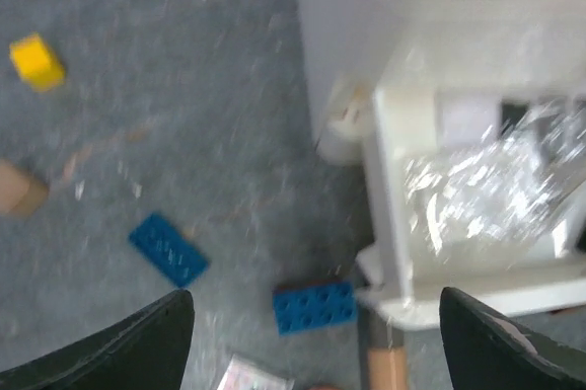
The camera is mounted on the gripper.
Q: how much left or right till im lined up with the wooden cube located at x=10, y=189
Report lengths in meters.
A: Left by 0.236 m.
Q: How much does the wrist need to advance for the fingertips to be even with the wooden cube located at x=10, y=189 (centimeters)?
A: Approx. 16.6 cm.
